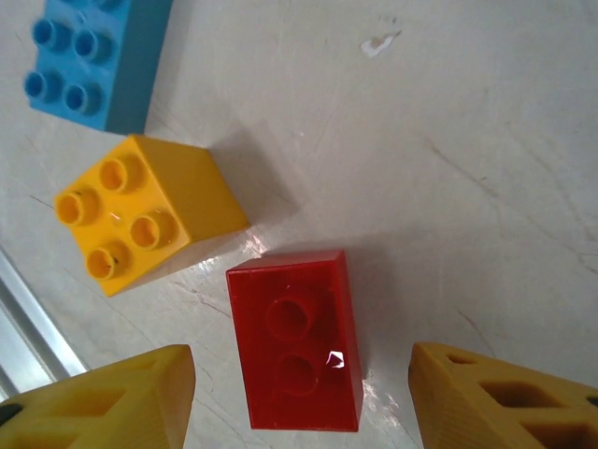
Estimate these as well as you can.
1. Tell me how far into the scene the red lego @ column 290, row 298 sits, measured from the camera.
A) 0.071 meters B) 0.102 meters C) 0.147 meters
B) 0.102 meters
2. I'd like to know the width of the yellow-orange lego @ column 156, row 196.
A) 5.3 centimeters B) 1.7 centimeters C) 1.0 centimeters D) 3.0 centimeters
D) 3.0 centimeters
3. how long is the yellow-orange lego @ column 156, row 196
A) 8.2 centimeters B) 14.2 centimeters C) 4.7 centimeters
C) 4.7 centimeters
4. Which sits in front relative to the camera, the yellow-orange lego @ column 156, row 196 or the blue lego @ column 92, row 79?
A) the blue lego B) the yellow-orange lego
B) the yellow-orange lego
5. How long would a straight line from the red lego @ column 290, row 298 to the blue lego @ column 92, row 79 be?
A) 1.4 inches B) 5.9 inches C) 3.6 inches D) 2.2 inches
C) 3.6 inches
